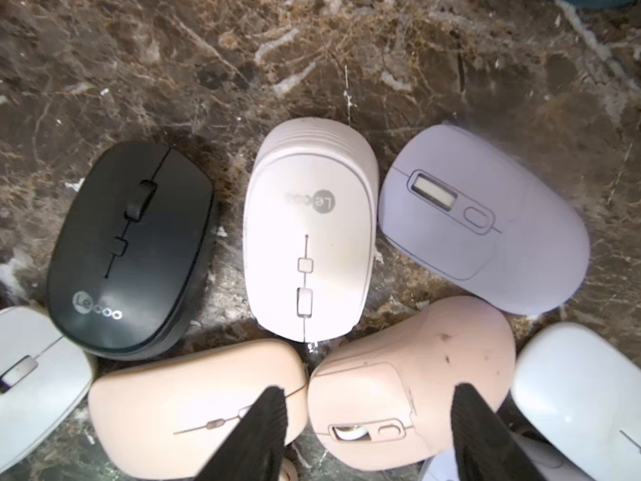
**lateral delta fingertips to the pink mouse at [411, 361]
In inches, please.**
0.7 inches to the right.

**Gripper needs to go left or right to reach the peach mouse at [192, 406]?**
Left.

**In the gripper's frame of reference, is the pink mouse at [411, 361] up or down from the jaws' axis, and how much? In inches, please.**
1.2 inches down.

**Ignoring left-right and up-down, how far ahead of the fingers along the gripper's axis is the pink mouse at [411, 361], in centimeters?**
4.1 centimeters.

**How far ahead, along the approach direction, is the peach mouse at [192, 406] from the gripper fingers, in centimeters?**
3.8 centimeters.

